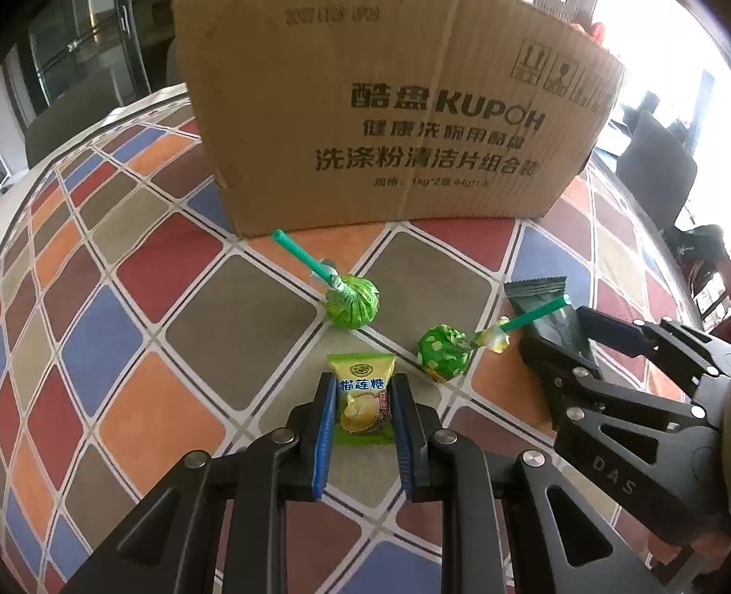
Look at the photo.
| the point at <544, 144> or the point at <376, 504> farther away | The point at <544, 144> |
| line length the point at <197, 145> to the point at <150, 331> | 19.9 cm |
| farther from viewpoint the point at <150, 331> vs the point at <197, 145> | The point at <197, 145> |
